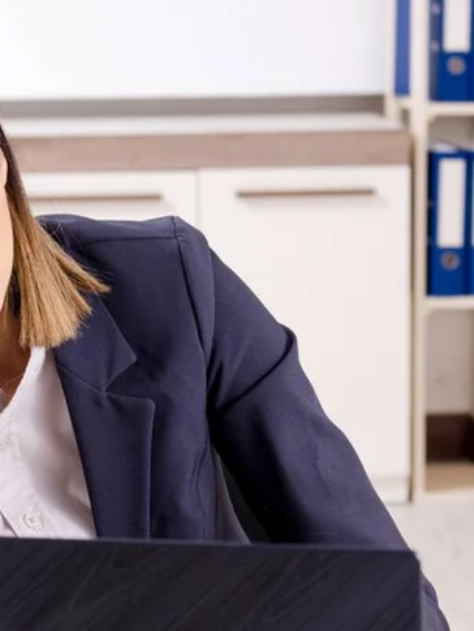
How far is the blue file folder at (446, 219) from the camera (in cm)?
365.8
